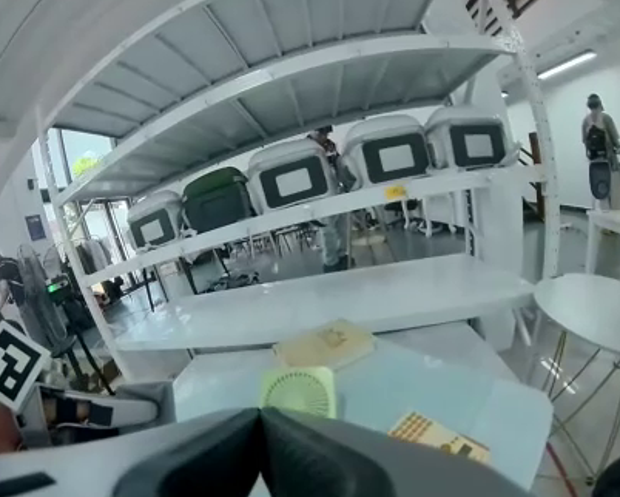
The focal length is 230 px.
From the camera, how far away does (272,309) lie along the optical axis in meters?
0.98

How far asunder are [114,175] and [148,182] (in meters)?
0.36

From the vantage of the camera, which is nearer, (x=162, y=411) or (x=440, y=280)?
(x=162, y=411)

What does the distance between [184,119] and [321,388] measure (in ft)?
2.77

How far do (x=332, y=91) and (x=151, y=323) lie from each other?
1.43 metres

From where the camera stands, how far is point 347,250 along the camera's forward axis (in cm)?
248.5

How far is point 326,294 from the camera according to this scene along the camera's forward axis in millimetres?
1061

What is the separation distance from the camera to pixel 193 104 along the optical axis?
647mm

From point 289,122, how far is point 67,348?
5.697ft

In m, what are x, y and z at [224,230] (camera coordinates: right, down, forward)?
(-0.271, -0.063, 0.717)

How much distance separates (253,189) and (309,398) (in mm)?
766

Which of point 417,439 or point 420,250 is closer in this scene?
point 417,439

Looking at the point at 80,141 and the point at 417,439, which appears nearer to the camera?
the point at 417,439

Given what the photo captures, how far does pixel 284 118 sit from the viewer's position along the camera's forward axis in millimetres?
1070

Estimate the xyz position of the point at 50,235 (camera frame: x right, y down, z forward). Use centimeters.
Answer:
(-443.5, -48.0, 256.5)

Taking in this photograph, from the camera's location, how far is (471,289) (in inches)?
33.55

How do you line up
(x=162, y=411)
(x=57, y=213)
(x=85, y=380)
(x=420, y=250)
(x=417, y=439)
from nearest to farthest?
1. (x=162, y=411)
2. (x=417, y=439)
3. (x=57, y=213)
4. (x=85, y=380)
5. (x=420, y=250)

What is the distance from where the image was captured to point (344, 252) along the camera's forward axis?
9.513 ft

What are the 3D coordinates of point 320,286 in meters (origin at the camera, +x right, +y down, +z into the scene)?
(0.054, 0.189, 1.180)

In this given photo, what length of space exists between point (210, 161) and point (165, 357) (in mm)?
1626

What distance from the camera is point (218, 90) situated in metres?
0.64

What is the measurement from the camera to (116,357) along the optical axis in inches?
33.74

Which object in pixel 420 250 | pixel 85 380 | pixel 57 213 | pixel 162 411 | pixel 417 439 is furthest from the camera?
pixel 420 250
